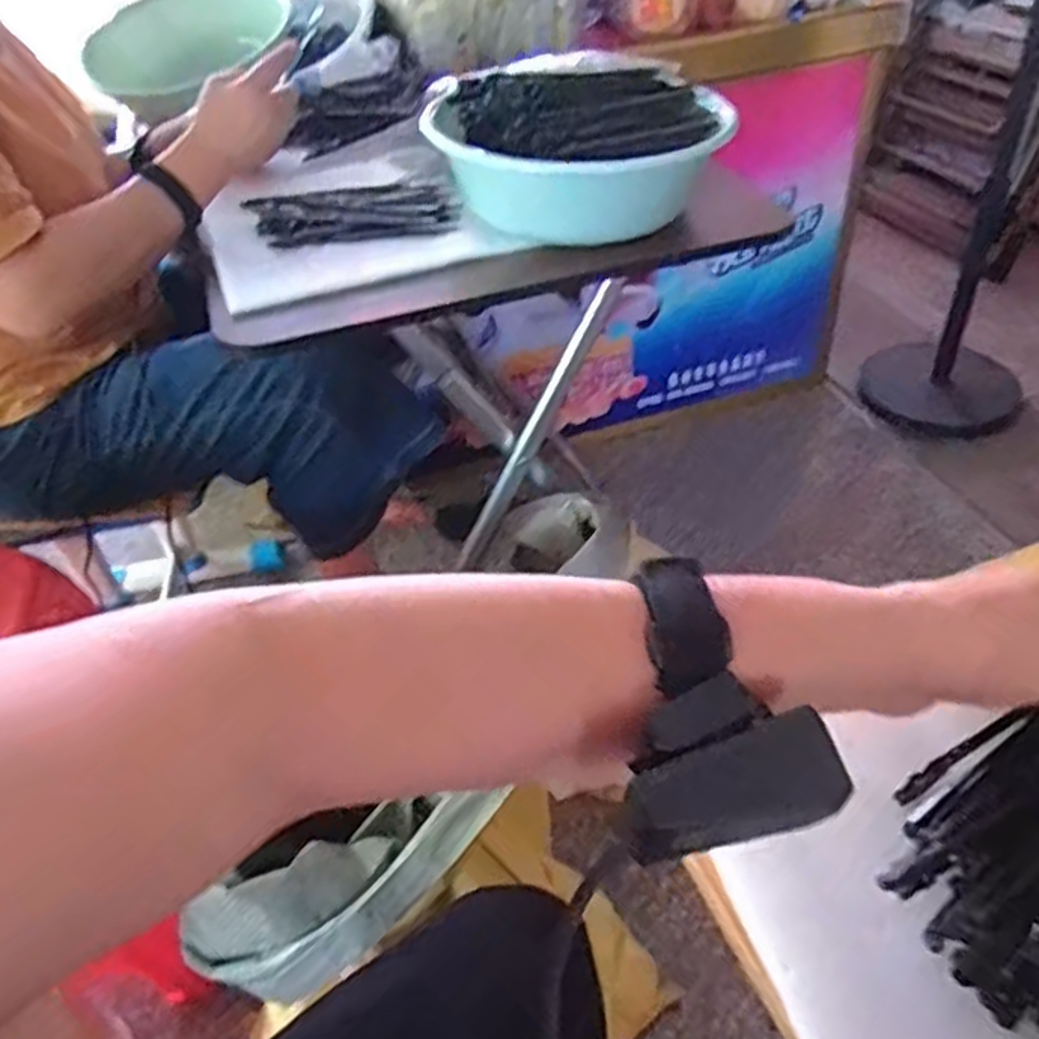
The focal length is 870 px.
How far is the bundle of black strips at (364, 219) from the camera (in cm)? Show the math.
Endpoints: (255, 224), (460, 207)
Actual span ≈ 21.4 cm
Apparent span = √((460 − 255)² + (224 − 207)²) = 206 px
Depth = focal length × actual span ÷ apparent span = 870 × 21.4 ÷ 206 = 90.4 cm
